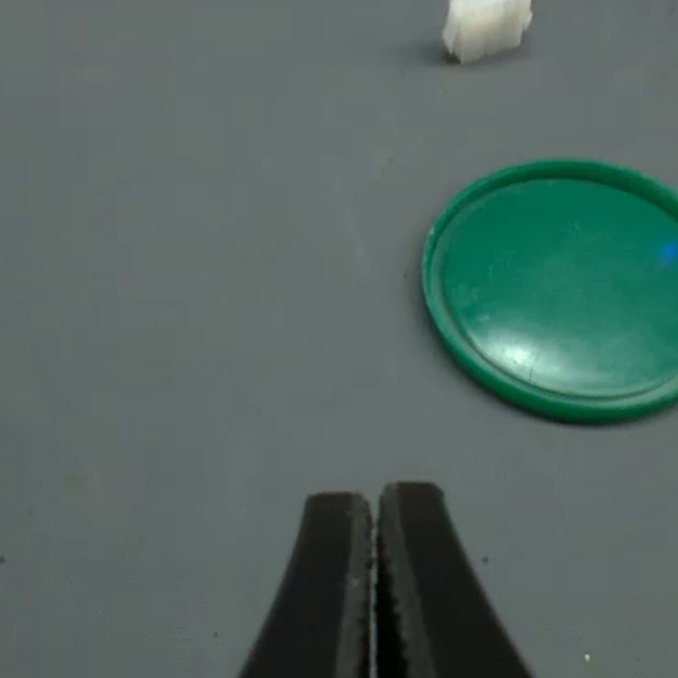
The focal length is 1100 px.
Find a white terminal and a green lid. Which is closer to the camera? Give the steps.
White terminal: pixel (488, 17), depth ≈ 35.6 cm
Green lid: pixel (579, 289), depth ≈ 30.4 cm
Comparison: 30.4 < 35.6
Closer to the camera: green lid
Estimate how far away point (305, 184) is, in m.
0.336
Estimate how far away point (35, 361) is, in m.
0.299
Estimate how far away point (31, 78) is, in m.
0.368
